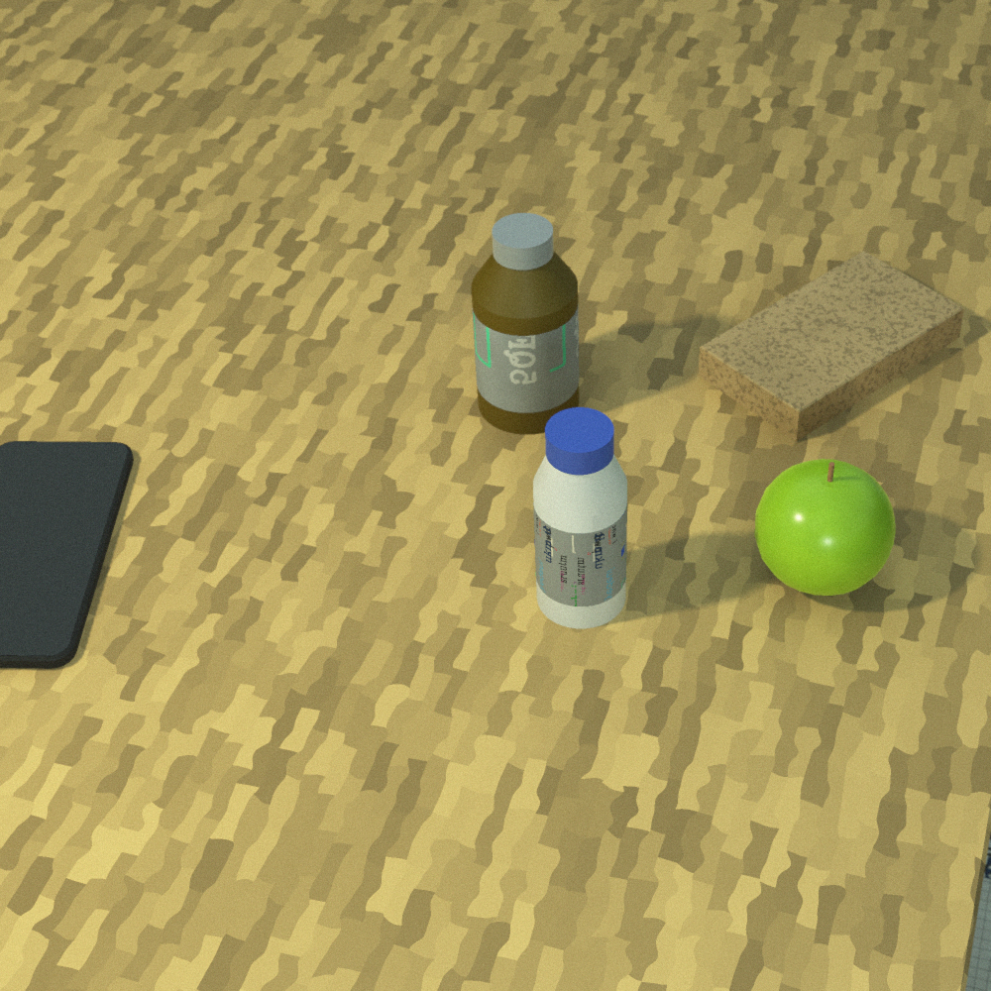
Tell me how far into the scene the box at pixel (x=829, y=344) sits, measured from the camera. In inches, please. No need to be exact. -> 38 in
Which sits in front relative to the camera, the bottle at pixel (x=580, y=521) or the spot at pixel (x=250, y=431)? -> the bottle at pixel (x=580, y=521)
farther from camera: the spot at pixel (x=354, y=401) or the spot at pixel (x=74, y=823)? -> the spot at pixel (x=354, y=401)
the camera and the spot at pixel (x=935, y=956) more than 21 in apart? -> yes
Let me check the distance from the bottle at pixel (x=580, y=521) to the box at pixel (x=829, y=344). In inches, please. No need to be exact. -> 9 in
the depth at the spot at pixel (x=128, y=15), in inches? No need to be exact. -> 51 in
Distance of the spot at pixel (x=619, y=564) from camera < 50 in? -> yes
